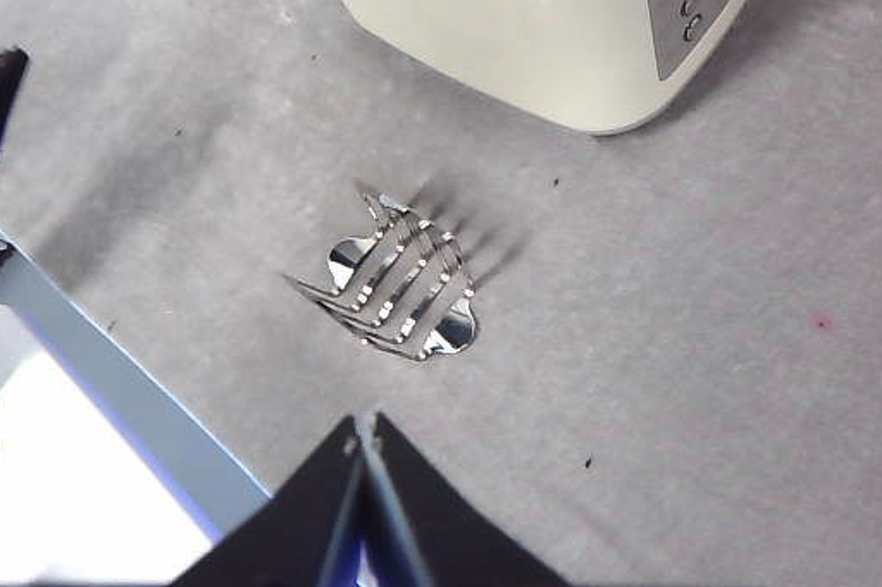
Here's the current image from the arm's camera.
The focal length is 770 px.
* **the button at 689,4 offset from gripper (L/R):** Right 6.1 inches.
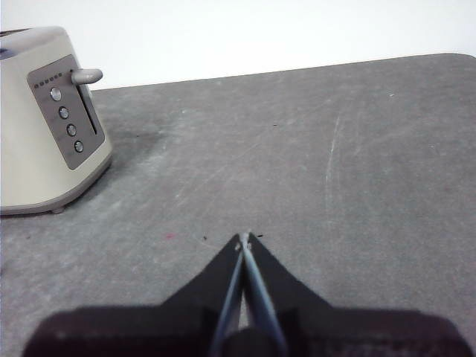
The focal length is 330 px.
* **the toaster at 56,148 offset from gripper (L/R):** Left 7.8 inches.
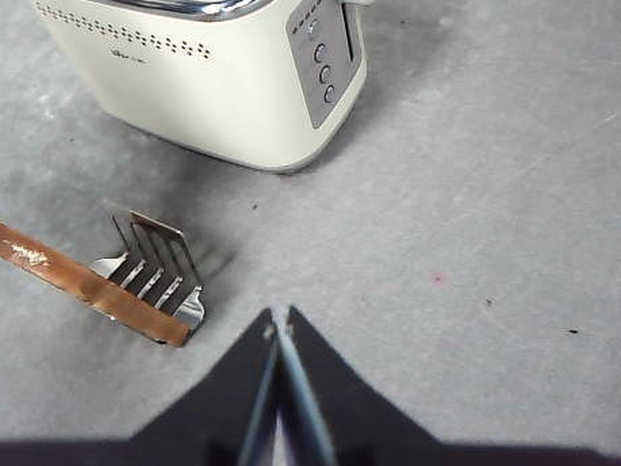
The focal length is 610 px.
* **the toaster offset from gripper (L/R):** Left 1.9 inches.
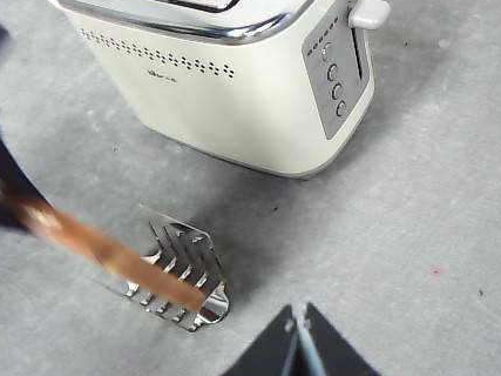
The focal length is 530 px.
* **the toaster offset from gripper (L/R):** Left 1.8 inches.
